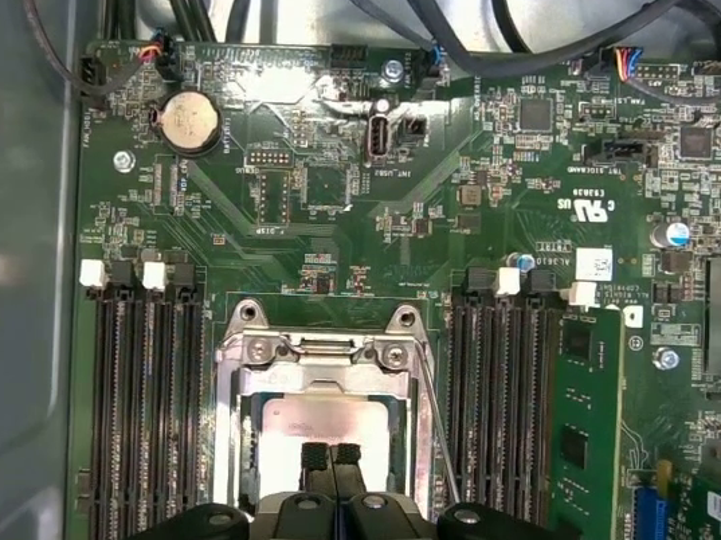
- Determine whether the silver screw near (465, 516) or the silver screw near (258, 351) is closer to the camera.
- The silver screw near (465, 516)
